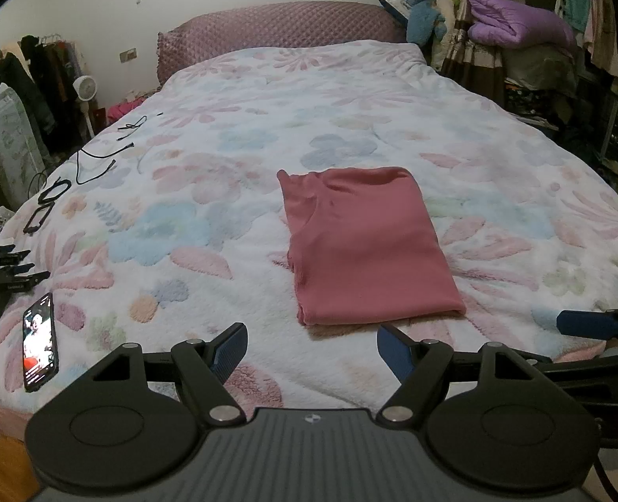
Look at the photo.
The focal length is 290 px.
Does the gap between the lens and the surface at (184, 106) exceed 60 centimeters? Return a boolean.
True

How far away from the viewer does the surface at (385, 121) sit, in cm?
74.2 centimeters.

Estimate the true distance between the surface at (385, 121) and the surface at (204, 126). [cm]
Straight line: 54.0 centimeters.

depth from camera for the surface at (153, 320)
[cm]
Looks like 26.3 centimeters.

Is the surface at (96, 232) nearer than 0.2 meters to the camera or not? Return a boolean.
False

